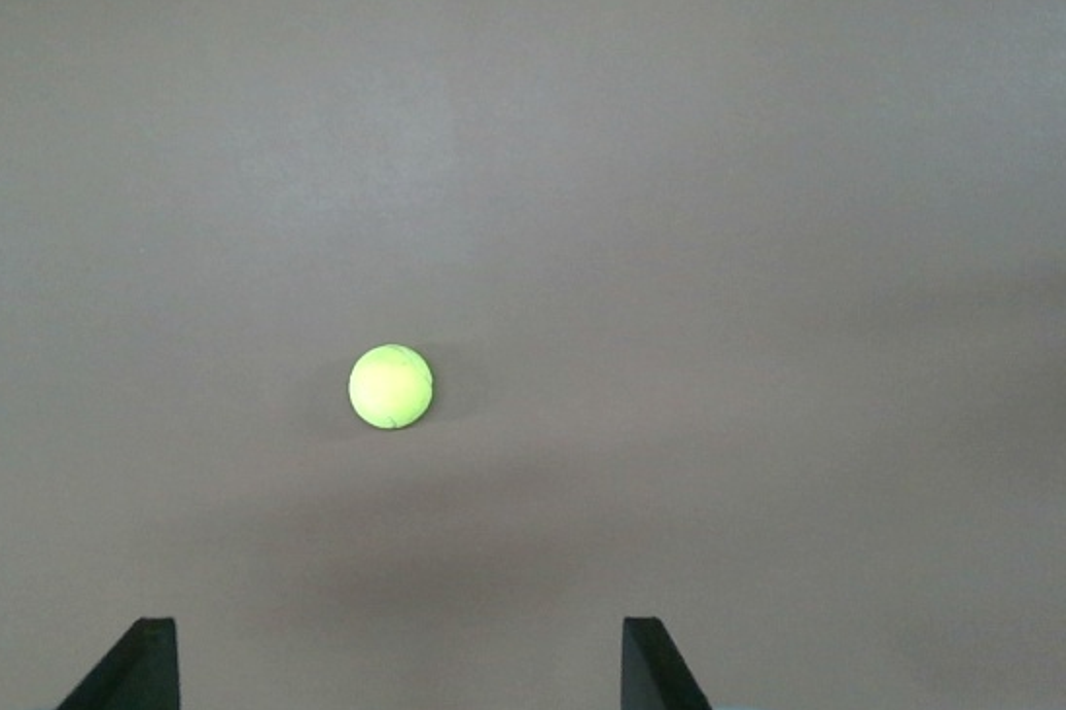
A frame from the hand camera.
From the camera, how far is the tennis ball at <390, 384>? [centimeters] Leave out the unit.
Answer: 58.9
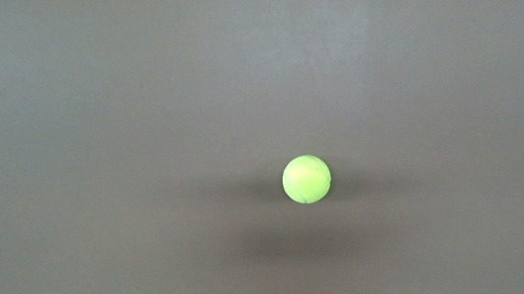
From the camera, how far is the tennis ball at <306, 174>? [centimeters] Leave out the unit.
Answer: 47.4
